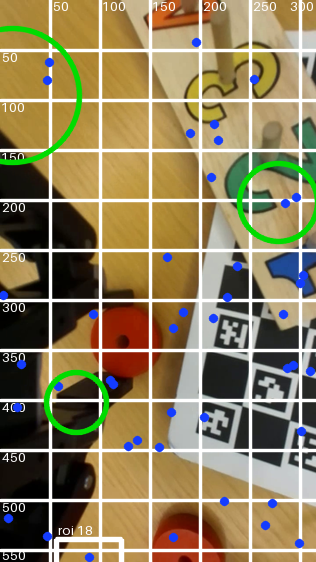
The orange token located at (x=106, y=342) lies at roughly 0.163 meters from the camera.
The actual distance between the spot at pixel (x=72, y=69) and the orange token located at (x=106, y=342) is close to 0.155 meters.
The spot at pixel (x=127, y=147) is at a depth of 0.175 meters.
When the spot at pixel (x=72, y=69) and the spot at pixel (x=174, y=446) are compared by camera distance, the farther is the spot at pixel (x=72, y=69).
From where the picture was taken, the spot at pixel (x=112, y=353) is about 0.162 meters away.
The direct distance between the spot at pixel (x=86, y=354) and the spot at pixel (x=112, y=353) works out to 0.028 meters.
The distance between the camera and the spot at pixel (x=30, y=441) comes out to 0.082 meters.
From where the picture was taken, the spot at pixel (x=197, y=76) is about 0.144 meters away.
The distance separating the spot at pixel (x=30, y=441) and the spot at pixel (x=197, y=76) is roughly 0.155 meters.
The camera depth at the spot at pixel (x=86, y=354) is 0.183 meters.
